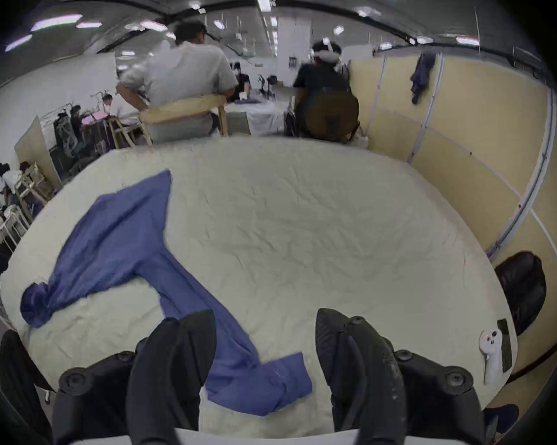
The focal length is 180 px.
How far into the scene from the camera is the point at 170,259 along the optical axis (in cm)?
29.2

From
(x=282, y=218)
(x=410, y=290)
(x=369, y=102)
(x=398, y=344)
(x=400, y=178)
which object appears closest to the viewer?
(x=398, y=344)

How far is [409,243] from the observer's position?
0.382 metres

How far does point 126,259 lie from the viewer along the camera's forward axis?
0.959 feet

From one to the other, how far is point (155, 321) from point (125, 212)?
0.348 m

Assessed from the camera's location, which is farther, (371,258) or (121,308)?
(371,258)

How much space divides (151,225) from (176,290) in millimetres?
210

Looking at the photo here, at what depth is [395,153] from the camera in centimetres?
143.8

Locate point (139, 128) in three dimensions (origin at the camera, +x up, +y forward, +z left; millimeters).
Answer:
(1868, 2547, 2649)

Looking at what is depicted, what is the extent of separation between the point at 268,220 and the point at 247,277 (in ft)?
0.486

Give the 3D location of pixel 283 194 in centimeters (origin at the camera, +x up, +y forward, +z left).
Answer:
(7.5, 48.8, -1.3)

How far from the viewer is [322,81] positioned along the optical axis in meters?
1.007

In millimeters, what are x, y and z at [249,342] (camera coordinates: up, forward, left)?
(-168, 219, 40)

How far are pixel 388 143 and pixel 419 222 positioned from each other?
4.969 feet

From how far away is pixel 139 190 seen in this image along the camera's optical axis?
482mm

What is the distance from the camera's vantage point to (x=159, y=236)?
0.343m

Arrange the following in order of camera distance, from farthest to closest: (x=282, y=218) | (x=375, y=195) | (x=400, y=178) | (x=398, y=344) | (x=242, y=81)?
(x=242, y=81)
(x=400, y=178)
(x=375, y=195)
(x=282, y=218)
(x=398, y=344)

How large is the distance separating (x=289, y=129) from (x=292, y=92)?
4544mm

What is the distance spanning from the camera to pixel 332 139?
1277 mm

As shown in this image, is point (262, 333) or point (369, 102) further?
point (369, 102)

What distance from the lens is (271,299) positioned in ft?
0.894

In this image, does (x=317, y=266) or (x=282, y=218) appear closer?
(x=317, y=266)

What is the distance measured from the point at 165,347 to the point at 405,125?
192.3 cm
